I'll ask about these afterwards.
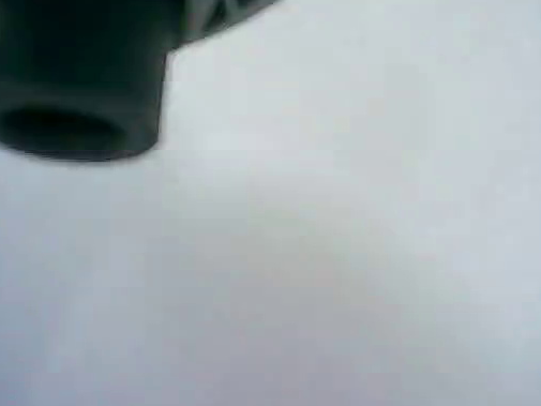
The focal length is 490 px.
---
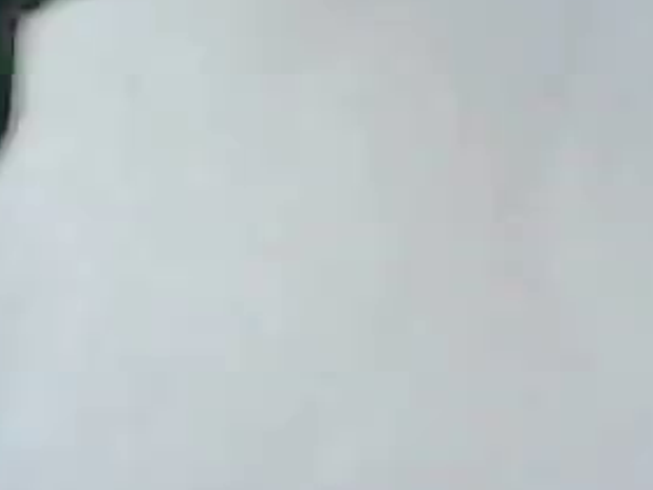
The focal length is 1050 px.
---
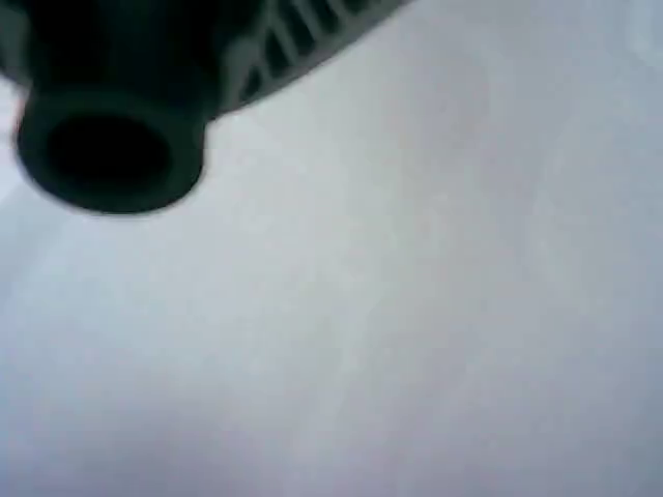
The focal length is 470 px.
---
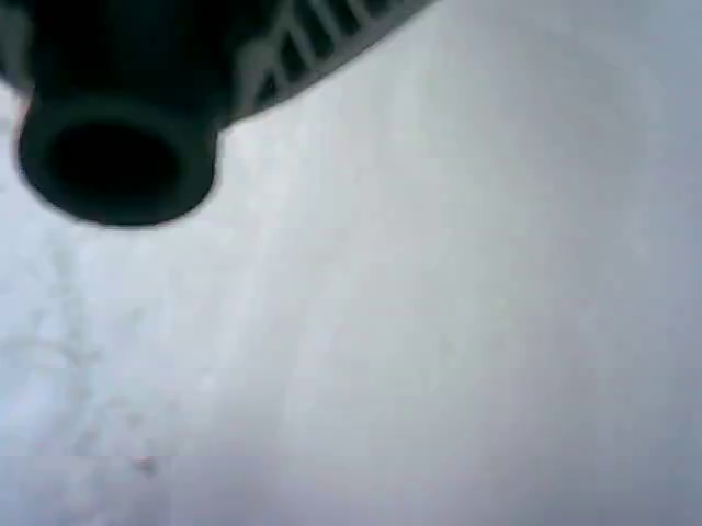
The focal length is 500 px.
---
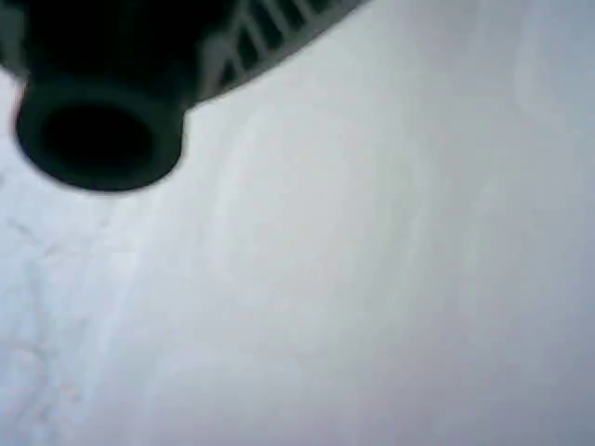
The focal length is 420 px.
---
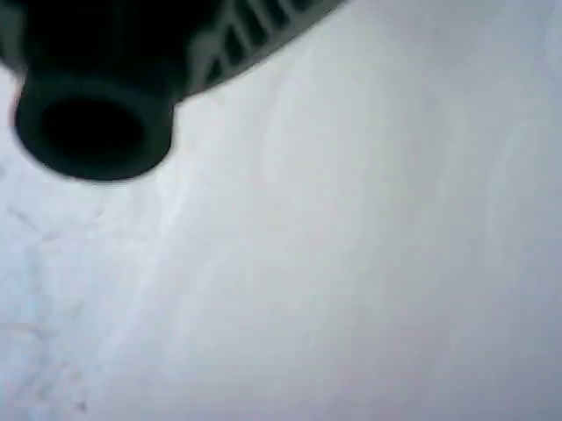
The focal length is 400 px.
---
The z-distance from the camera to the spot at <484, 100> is 9.2 in.
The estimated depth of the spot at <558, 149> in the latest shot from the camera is 9.4 in.
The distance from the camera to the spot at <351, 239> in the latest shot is 10.0 in.
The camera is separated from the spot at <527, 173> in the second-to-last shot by 9.6 in.
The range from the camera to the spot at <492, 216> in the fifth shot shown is 9.8 in.
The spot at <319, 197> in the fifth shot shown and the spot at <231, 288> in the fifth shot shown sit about 3.1 in from each other.
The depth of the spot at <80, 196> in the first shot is 7.0 in.
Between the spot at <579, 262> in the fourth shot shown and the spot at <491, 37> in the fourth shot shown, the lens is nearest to the spot at <491, 37> in the fourth shot shown.
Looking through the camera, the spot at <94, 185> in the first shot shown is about 6.9 in away.
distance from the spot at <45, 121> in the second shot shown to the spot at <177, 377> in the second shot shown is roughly 2.2 in
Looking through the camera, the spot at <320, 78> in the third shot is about 7.0 in away.
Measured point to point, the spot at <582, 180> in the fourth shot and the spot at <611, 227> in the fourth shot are 0.9 in apart.
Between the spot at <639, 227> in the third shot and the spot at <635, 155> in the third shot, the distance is 1.2 in.
